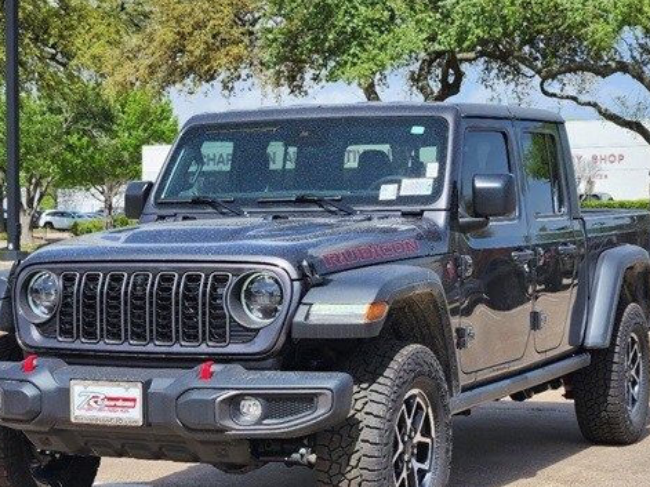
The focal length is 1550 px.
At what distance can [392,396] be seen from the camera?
20.4 feet

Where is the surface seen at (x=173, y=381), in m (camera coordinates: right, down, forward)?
(-0.60, 0.55, 6.13)

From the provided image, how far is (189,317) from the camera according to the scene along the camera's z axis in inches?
248

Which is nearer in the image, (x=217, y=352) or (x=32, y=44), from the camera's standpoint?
(x=217, y=352)

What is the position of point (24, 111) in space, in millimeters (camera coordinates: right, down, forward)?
(-12709, -5599, 65360)

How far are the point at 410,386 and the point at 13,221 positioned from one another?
13828 mm

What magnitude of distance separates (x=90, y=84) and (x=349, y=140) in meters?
33.9

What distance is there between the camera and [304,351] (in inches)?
258

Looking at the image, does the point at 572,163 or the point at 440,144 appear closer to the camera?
the point at 440,144

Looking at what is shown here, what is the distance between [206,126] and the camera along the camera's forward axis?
27.0 feet

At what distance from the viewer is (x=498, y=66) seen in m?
33.4

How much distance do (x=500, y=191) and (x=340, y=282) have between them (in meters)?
1.43

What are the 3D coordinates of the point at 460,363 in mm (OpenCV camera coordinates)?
(643, 571, 7373)

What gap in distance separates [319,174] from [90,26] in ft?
105

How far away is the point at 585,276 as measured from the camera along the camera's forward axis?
30.3 feet

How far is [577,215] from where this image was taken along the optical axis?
30.5ft

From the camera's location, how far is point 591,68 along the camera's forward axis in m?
30.6

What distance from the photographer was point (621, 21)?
28109 millimetres

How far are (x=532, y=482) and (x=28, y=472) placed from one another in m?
2.76

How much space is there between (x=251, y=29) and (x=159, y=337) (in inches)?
1144

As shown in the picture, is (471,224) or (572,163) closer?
(471,224)

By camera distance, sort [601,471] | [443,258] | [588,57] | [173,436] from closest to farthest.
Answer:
[173,436] → [443,258] → [601,471] → [588,57]

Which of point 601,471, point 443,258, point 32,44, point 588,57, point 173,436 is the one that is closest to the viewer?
point 173,436
